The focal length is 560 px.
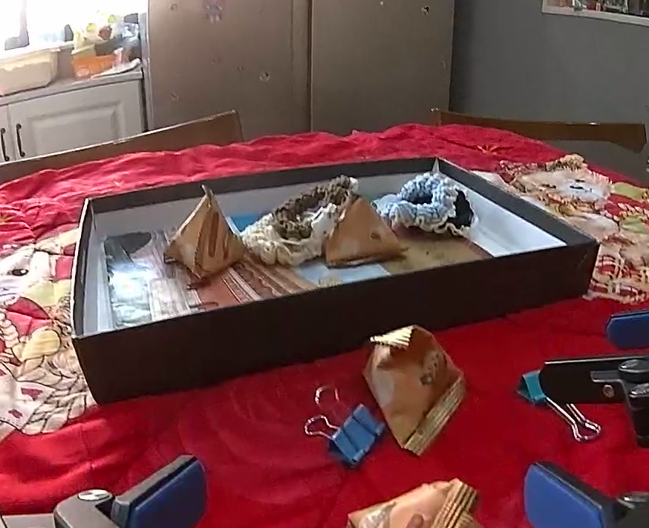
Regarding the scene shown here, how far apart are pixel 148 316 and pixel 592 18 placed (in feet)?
4.31

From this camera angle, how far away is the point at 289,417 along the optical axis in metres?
0.25

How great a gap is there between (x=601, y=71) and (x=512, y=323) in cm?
115.1

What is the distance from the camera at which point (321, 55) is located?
4.932 ft

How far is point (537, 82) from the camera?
1399mm

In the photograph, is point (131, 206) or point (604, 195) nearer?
point (131, 206)

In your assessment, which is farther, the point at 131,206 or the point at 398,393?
the point at 131,206

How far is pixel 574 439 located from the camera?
0.738ft

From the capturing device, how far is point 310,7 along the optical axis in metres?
1.44

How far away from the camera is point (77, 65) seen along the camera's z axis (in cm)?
173.6

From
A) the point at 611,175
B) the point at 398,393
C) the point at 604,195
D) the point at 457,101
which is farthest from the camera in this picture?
the point at 457,101

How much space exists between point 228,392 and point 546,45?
1.42 metres

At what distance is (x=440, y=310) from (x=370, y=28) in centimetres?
141.0

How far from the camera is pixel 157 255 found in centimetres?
39.3

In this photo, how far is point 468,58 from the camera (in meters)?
1.64

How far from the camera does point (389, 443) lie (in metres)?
0.23

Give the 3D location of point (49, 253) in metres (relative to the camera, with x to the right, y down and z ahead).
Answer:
(-0.235, -0.014, 0.431)

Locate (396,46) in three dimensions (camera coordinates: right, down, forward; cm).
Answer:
(20.2, -65.6, 156.3)

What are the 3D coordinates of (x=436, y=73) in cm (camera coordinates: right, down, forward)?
(33.7, -60.3, 163.9)

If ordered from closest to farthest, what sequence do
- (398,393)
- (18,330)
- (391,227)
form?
1. (398,393)
2. (18,330)
3. (391,227)

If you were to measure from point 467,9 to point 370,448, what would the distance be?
169.8 centimetres

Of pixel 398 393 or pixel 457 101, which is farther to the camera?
pixel 457 101

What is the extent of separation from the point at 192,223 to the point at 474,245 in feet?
0.67
